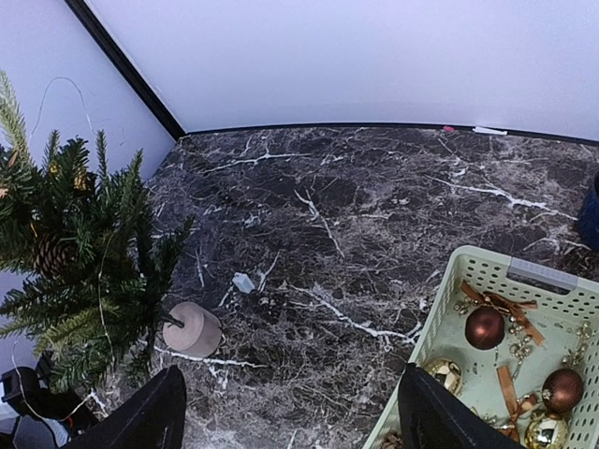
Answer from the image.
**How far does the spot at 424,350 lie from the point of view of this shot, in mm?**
293 millimeters

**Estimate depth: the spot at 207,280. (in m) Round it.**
0.53 meters

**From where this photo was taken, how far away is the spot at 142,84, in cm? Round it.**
76 centimeters

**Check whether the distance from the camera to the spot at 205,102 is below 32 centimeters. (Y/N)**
N

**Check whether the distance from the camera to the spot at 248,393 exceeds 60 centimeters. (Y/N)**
N

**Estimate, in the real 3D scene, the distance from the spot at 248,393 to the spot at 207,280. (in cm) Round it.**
21 centimeters

